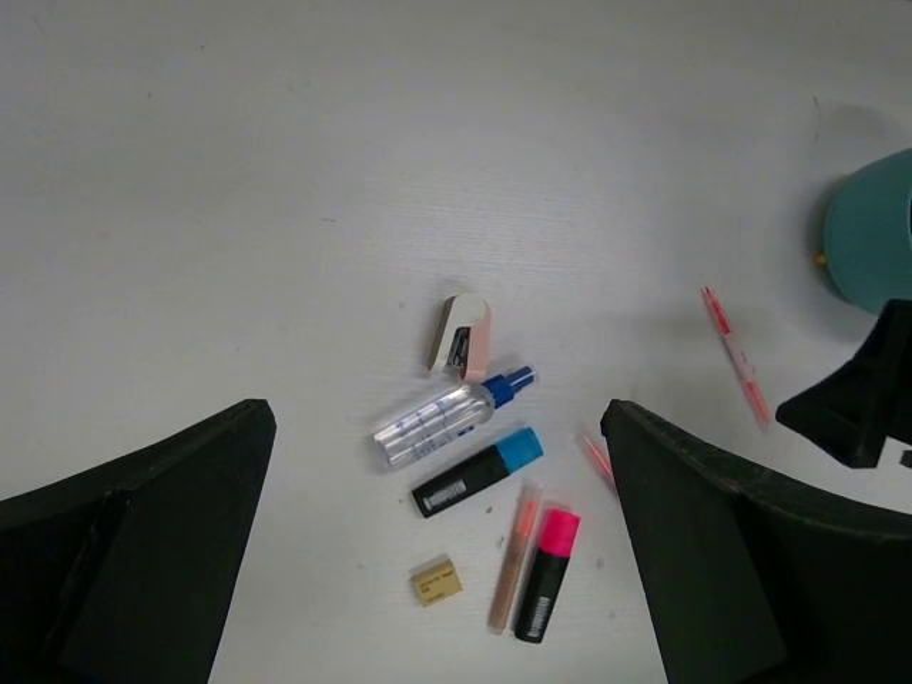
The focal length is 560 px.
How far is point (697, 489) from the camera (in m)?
0.09
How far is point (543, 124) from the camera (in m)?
0.45
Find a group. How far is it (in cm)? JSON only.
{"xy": [476, 473], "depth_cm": 42.2}
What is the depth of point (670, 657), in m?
0.11
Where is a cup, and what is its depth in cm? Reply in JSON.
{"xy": [867, 235], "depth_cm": 45.4}
